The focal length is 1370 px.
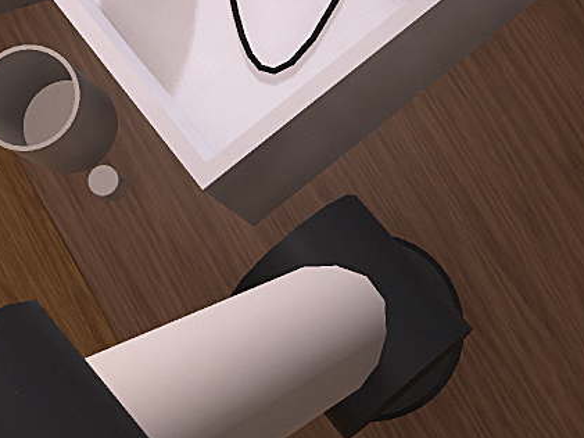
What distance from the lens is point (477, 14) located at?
2.772ft

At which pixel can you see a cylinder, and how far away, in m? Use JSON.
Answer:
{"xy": [107, 183], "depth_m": 0.921}

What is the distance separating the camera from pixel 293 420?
0.617 m

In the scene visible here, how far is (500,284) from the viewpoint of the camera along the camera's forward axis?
90.2 centimetres

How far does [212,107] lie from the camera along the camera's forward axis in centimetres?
94.1

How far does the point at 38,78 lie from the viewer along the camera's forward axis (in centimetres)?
93.7

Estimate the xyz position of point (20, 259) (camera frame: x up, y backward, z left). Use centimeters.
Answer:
(-5.6, -193.7, 37.6)

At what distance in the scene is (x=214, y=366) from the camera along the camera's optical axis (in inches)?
22.10

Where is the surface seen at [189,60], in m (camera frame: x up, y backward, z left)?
(0.109, -0.948, 0.070)

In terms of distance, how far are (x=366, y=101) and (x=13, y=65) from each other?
0.232 m

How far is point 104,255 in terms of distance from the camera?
94.2 cm

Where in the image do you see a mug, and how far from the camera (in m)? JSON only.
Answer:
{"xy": [39, 108], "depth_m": 0.957}

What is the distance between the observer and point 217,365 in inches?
22.19
